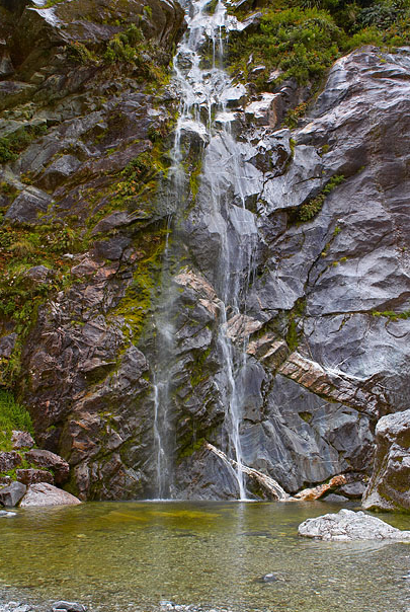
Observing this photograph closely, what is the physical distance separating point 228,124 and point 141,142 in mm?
4537

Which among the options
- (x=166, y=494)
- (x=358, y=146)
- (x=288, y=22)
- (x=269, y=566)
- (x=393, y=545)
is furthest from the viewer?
(x=288, y=22)

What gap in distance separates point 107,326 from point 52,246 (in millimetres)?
3589

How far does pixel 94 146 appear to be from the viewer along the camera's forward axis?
701 inches

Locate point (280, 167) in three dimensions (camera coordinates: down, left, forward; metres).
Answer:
(-5.66, -3.14, 19.20)

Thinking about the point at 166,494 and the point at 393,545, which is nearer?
the point at 393,545

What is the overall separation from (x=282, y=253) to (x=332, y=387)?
229 inches

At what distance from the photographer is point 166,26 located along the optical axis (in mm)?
21713

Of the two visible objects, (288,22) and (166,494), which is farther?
(288,22)

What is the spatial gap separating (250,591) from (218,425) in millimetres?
9397

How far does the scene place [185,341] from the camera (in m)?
14.4

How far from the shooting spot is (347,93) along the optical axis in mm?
20225

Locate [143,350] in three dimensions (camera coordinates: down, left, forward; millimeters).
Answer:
(1366, 1893, 14046)

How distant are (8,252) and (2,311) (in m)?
2.22

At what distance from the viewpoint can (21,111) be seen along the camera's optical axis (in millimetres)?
17984

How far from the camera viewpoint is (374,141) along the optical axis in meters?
18.8

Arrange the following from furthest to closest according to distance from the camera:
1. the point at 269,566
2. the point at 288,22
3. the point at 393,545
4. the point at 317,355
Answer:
1. the point at 288,22
2. the point at 317,355
3. the point at 393,545
4. the point at 269,566

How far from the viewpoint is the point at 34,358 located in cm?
1319

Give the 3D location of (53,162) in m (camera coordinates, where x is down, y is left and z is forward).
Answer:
(-5.20, 5.54, 17.23)

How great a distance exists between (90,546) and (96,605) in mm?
2404

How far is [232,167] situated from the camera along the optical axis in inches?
745

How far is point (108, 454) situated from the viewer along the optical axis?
40.6 feet
